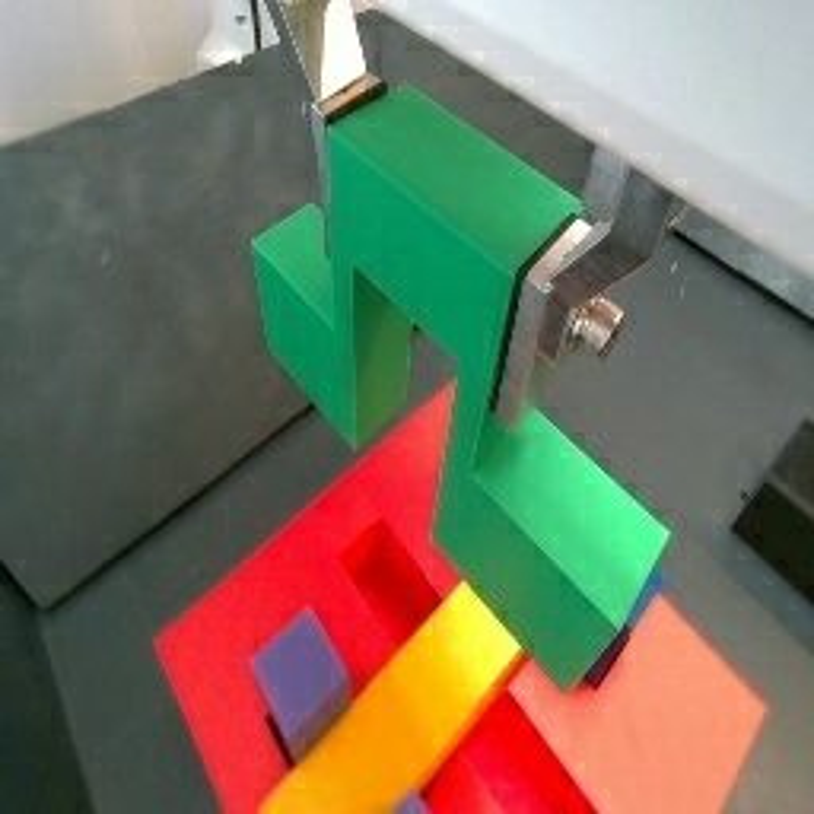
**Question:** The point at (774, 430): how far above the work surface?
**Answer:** 0.0 inches

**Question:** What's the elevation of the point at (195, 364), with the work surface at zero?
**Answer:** 2.1 inches

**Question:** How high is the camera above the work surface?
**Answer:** 12.5 inches

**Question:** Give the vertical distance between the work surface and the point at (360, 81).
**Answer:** 10.1 inches

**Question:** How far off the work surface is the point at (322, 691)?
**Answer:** 4.3 inches

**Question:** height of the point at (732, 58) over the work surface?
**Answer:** 11.7 inches

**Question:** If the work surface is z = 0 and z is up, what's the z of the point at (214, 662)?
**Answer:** 2.2 inches

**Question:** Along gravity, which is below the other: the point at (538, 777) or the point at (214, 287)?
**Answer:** The point at (538, 777)

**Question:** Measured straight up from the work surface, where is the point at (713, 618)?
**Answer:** 0.0 inches

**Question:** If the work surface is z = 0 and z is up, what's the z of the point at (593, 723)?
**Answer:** 2.1 inches

